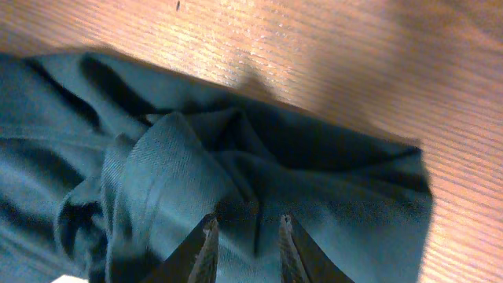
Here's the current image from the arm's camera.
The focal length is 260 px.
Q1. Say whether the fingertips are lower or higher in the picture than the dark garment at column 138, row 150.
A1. lower

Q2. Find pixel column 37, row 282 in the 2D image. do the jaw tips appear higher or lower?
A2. higher

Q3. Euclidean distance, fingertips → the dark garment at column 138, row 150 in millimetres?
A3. 66 millimetres

